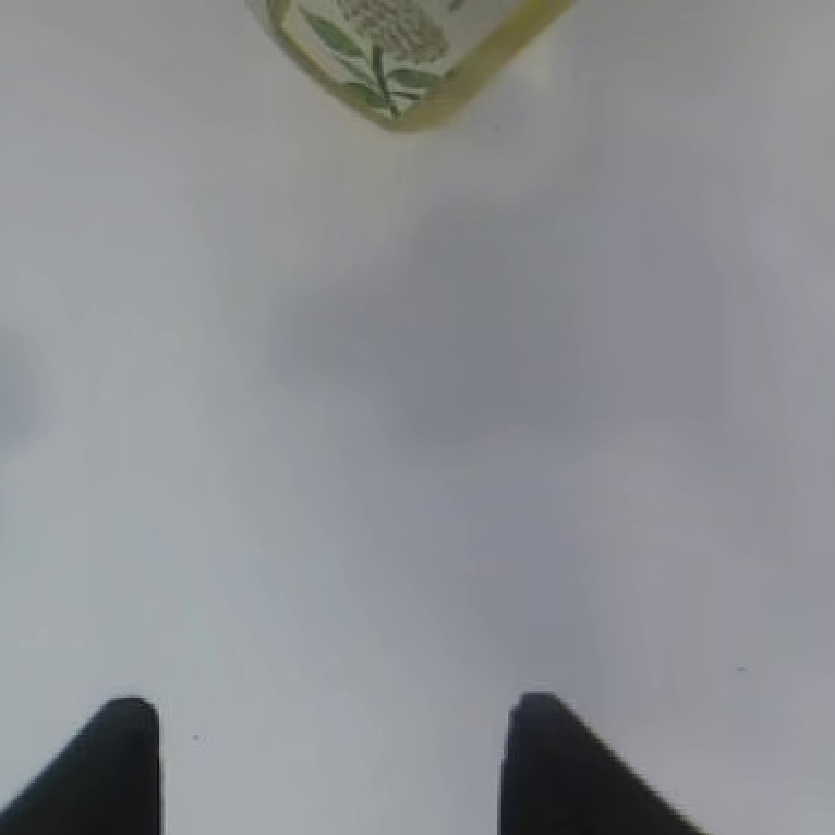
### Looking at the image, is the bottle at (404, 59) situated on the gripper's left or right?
Right

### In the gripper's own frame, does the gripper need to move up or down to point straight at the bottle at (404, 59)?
Up

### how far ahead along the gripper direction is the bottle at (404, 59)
13.9 centimetres

